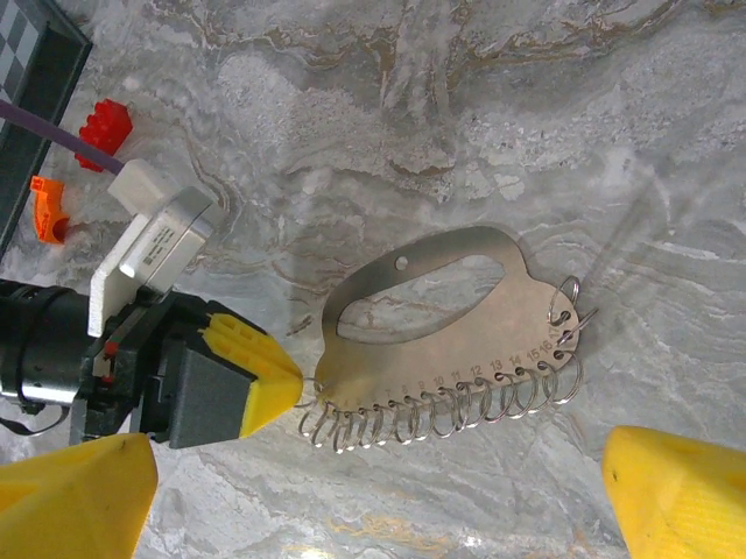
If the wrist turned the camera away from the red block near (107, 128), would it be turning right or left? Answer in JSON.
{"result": "right"}
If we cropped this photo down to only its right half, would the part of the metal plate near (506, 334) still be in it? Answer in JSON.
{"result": "yes"}
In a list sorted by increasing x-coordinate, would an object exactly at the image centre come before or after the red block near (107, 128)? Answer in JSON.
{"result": "after"}
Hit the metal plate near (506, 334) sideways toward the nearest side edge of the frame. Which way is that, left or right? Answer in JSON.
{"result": "right"}
